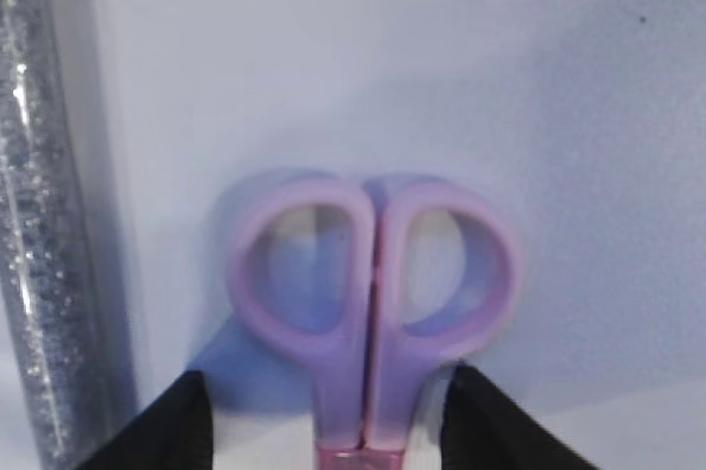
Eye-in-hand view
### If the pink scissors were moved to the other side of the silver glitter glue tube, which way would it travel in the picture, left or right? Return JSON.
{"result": "left"}

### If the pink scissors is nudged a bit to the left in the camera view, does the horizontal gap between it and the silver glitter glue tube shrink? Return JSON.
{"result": "yes"}

